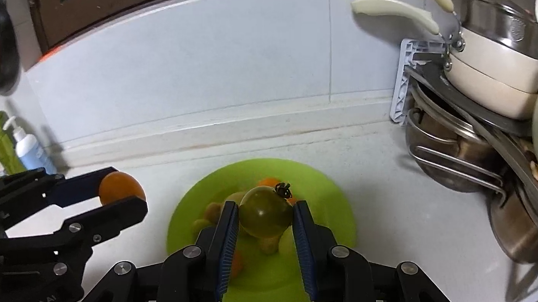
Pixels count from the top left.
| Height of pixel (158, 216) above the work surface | 0 centimetres |
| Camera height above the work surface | 25 centimetres |
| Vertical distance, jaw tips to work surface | 14 centimetres |
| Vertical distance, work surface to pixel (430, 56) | 15 centimetres |
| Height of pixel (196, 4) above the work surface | 24 centimetres |
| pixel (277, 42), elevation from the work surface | 16 centimetres |
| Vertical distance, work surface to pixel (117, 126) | 7 centimetres |
